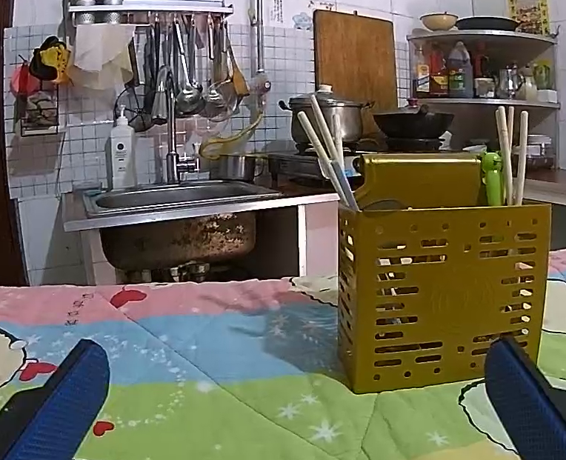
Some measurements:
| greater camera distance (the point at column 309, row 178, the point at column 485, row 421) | The point at column 309, row 178 |
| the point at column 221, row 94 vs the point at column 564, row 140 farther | The point at column 564, row 140 |
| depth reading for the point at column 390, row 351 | 1.0 feet |
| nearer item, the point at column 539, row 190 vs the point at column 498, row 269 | The point at column 498, row 269 |
